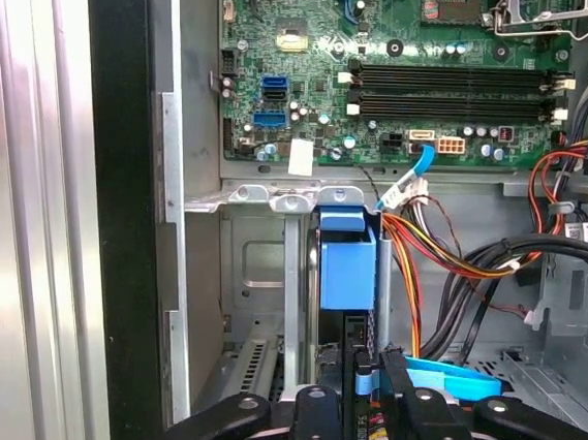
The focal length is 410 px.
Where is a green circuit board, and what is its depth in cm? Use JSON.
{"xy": [290, 27], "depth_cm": 28.3}
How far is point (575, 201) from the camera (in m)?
0.278
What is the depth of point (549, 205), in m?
0.284
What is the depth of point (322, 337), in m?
0.165
